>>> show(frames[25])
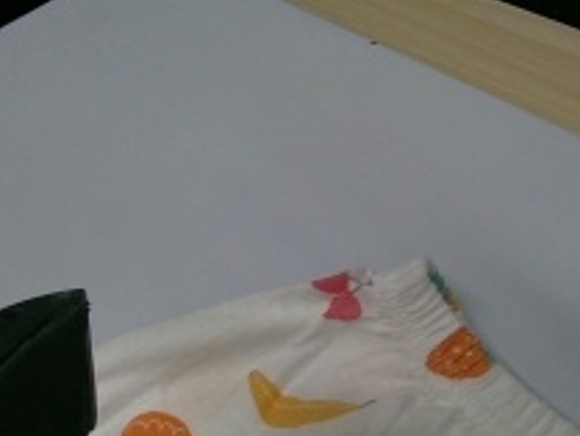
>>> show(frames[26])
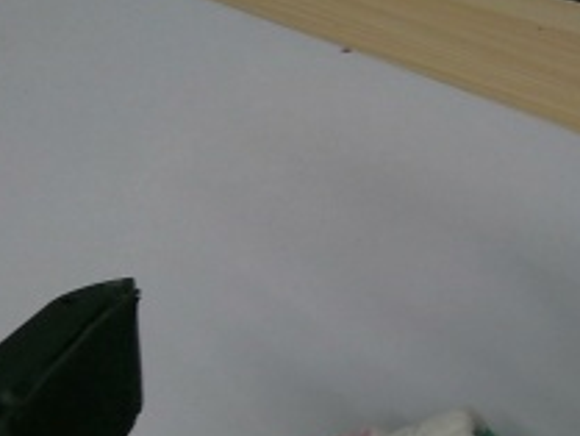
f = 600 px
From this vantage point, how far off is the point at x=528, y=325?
0.146 m
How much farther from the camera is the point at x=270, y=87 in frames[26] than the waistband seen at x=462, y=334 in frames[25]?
0.047 m
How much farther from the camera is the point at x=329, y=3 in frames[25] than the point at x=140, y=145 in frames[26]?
0.164 m
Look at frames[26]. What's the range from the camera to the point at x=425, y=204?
0.179 m
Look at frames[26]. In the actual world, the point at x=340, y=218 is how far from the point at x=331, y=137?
0.036 m
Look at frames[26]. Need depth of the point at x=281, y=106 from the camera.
0.223 m
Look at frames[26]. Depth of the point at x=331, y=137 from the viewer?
0.206 m
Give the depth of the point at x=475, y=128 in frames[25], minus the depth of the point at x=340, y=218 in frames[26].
0.079 m
